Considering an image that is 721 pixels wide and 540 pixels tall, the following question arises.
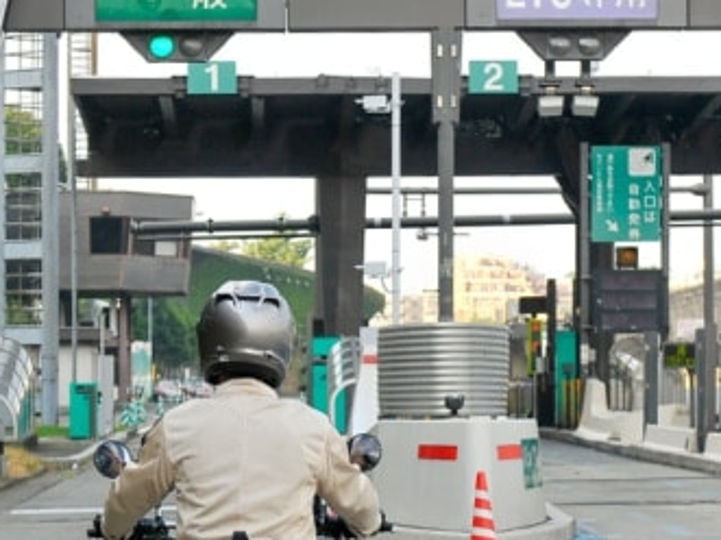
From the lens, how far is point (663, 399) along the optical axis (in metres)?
50.6

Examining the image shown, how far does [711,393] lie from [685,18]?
11.7 meters

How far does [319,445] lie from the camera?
16.8 ft

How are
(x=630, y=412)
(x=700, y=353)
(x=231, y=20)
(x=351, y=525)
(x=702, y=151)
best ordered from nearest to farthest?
1. (x=351, y=525)
2. (x=231, y=20)
3. (x=700, y=353)
4. (x=630, y=412)
5. (x=702, y=151)

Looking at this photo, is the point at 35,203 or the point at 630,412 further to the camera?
the point at 35,203

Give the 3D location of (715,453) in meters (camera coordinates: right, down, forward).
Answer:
(5.96, 3.09, 31.76)

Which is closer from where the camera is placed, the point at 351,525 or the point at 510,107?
the point at 351,525

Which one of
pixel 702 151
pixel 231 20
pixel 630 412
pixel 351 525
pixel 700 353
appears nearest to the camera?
pixel 351 525

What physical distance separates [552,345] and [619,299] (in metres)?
10.6

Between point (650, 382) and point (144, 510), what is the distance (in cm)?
3663

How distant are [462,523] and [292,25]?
30.1 feet

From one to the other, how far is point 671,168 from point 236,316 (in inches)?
1837

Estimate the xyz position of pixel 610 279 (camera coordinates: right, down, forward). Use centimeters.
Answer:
(606, 24, 4583)

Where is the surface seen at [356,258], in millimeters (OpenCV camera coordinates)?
(-122, -329, 52197)

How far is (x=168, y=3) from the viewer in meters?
23.8

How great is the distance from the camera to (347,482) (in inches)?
205

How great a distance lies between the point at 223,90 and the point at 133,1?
1964 cm

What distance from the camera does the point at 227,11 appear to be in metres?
23.9

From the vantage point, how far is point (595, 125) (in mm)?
50321

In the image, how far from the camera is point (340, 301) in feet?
174

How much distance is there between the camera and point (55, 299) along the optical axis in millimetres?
45388

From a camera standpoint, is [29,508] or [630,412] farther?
[630,412]

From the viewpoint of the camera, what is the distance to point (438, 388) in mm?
18402
